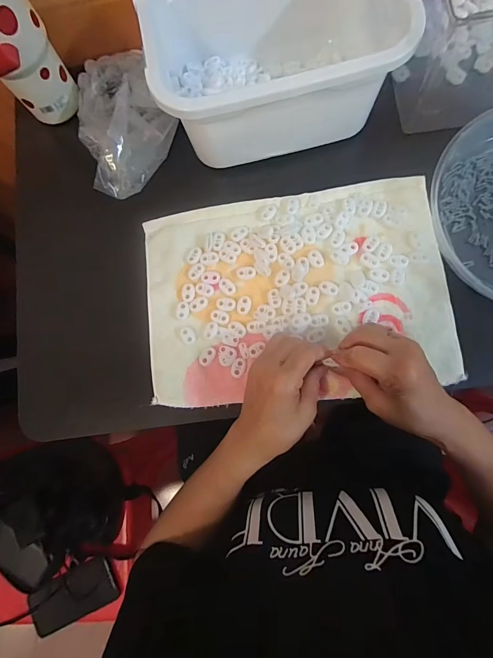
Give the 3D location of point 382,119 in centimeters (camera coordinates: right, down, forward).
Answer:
(17.0, -26.2, 42.0)

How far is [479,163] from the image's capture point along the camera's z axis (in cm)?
38.9

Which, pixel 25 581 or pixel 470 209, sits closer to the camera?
pixel 470 209

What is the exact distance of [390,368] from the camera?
292mm

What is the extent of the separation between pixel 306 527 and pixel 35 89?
0.575 m

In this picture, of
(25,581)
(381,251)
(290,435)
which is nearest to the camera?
(290,435)

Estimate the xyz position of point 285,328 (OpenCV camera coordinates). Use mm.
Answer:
(43, -1, 374)

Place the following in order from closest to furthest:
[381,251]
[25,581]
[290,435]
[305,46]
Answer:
[290,435] → [381,251] → [305,46] → [25,581]

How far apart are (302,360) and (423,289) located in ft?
0.568

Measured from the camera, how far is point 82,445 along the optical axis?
0.630 meters

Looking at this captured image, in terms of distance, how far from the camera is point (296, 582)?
48.3 centimetres

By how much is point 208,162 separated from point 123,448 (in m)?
0.546

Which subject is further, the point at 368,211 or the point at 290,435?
the point at 368,211

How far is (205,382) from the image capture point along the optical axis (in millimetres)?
376

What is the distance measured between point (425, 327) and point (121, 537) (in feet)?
2.159

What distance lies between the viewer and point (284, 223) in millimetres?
393

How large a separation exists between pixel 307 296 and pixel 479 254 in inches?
7.76

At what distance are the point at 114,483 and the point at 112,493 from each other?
0.020 meters

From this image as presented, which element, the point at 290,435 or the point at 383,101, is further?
the point at 383,101

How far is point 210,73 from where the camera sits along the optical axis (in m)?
0.416

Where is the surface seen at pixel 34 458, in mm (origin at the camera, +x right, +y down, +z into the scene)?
(-377, 230, 596)

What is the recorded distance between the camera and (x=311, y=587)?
18.89 inches

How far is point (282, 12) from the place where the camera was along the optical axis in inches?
15.86
